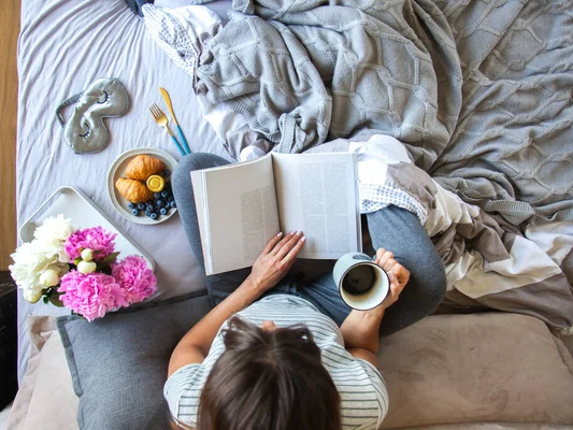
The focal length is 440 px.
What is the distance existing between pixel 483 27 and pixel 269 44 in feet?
1.72

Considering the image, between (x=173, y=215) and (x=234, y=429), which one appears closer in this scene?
(x=234, y=429)

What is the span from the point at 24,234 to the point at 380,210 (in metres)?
0.86

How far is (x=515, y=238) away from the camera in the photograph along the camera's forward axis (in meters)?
1.07

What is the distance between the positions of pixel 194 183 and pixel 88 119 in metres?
0.39

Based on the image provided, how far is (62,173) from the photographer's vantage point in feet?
3.62

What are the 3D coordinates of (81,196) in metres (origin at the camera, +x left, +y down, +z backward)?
(0.50, -0.05, -1.07)

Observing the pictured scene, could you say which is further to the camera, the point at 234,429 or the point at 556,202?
the point at 556,202

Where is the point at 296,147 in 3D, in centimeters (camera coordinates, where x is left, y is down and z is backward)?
(-2, -16, -104)

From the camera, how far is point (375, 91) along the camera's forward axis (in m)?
1.00

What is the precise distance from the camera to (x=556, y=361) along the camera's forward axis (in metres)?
0.99

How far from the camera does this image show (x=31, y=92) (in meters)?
1.10

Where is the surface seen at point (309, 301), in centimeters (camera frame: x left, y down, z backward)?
(-5, 19, -98)

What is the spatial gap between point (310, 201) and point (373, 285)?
0.82ft

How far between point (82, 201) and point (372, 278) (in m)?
0.73

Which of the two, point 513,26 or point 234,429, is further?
point 513,26

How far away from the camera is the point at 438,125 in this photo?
3.44ft

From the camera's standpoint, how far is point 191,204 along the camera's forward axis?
0.97 meters

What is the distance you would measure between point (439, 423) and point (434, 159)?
591mm

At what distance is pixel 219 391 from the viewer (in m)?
0.57

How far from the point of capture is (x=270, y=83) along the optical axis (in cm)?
102
